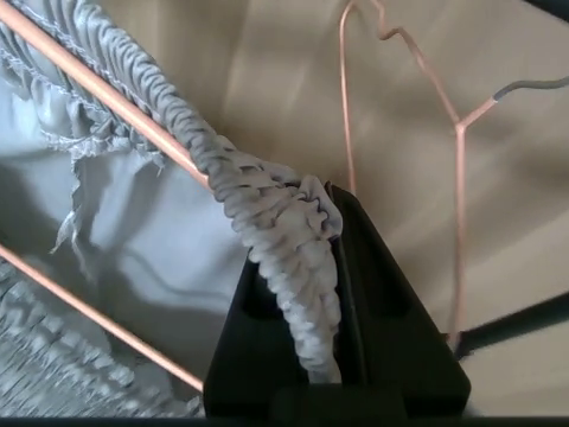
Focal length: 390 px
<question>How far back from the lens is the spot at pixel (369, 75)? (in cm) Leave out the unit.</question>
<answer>48.4</answer>
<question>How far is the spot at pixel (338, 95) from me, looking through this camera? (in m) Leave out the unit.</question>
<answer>0.519</answer>
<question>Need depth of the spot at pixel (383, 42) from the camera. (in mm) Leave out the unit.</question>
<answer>448</answer>
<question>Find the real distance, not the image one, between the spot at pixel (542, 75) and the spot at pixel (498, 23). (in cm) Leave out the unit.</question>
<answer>8.6</answer>
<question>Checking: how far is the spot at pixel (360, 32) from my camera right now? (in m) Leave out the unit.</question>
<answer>0.443</answer>
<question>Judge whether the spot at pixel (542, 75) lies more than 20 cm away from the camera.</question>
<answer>yes</answer>
